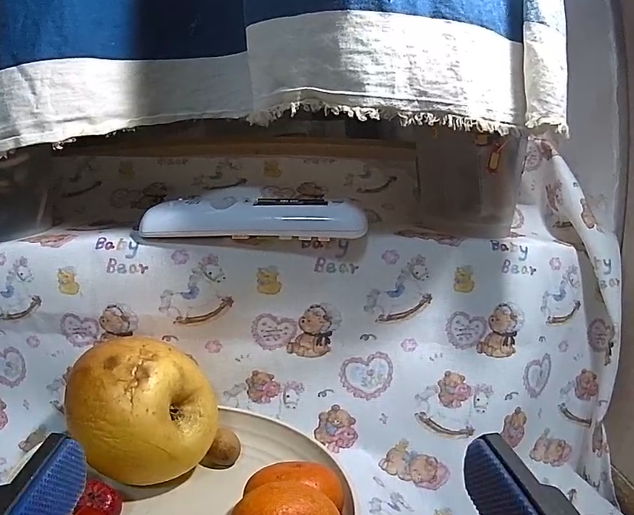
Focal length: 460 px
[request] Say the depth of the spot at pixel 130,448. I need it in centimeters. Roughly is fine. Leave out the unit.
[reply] 20
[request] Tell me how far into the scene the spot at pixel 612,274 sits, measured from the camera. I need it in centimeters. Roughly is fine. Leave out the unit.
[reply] 28
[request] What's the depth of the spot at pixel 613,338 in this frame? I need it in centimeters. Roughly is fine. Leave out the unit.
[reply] 27
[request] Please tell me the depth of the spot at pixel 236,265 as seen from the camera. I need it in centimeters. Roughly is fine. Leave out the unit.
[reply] 28
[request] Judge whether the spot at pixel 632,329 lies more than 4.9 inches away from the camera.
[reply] Yep.
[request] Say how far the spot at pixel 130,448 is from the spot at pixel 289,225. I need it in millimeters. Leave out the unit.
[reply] 152
